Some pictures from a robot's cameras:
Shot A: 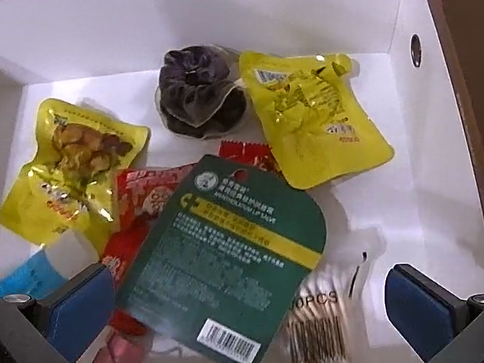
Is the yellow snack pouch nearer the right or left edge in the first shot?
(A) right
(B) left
A
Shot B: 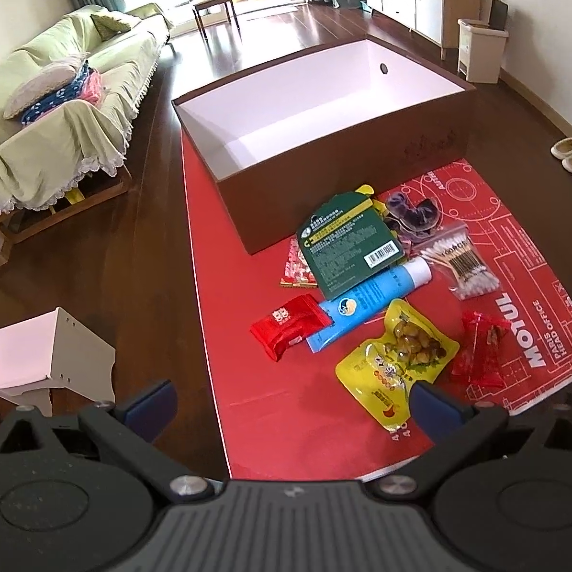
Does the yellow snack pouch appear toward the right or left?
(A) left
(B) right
B
